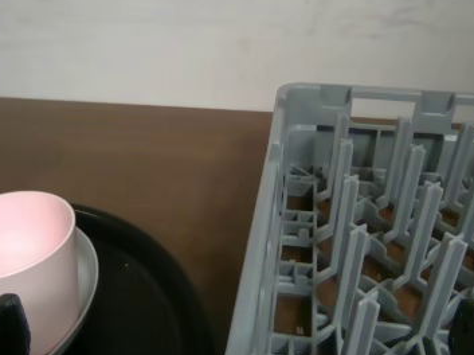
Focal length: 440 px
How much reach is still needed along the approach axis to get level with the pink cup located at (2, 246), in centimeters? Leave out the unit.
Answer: 15.5
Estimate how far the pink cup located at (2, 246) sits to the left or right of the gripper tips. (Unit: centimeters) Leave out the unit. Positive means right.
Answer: -14.8
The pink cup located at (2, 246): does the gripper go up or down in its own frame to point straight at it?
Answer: down
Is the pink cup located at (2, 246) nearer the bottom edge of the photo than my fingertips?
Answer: no
